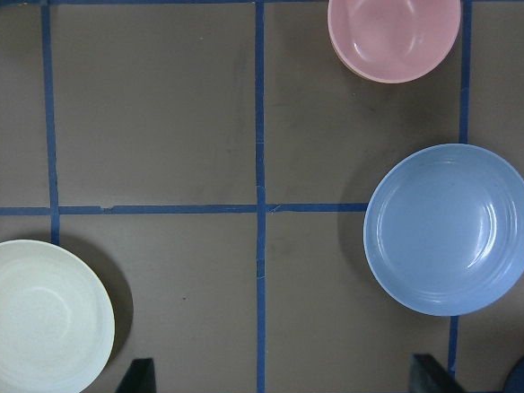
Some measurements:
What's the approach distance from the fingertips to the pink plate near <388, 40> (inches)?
13.3 inches
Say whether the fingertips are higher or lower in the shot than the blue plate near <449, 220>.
Lower
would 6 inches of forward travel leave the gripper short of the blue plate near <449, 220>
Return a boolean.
True
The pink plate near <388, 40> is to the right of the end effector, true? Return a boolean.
True
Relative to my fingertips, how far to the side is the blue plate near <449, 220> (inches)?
8.9 inches right
